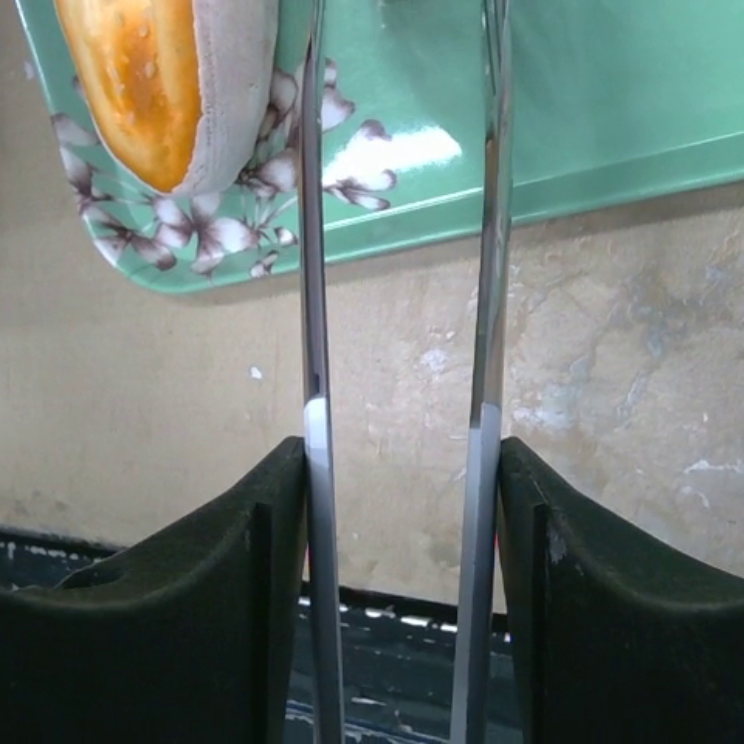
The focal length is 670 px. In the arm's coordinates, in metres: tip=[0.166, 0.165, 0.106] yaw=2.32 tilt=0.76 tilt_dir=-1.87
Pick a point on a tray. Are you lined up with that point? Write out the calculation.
Tray: pixel (687, 93)
Going straight down, the gripper lands at: (527, 362)
Gap right in the image ~ 0.046 m
Gap up in the image ~ 0.084 m
Image right, in the arm's axes = (cos(yaw), sin(yaw)) = (cos(2.32), sin(2.32)) = (-0.681, 0.732)
Image up, in the arm's axes = (-sin(yaw), cos(yaw)) = (-0.732, -0.681)
Move = gap right * image right + gap up * image up = 0.046 * (-0.681, 0.732) + 0.084 * (-0.732, -0.681) = (-0.093, -0.024) m
Goal = tip + move = (0.166, 0.165) + (-0.093, -0.024) = (0.073, 0.141) m
Distance to move = sqrt((-0.093)**2 + (-0.024)**2) = 0.096 m
Lined up (within 0.02 m)? 0.096 >= 0.02, so no
